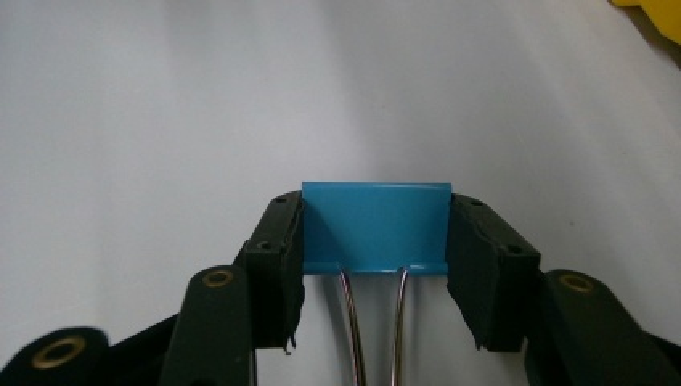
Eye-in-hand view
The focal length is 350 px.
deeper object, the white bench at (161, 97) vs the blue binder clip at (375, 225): white bench
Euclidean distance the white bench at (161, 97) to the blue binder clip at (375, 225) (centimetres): 12
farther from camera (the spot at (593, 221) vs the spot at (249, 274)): spot at (593, 221)
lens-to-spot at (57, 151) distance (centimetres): 14
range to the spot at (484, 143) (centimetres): 13
